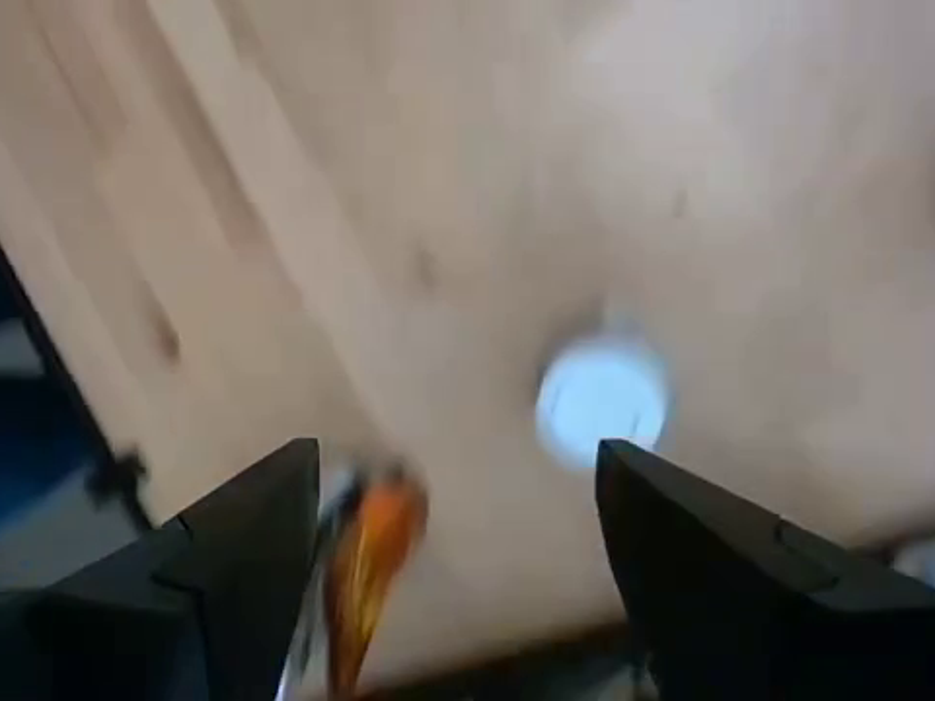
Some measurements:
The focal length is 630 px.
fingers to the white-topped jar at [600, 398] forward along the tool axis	109 mm.
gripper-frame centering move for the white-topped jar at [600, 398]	Right: 62 mm; down: 38 mm.
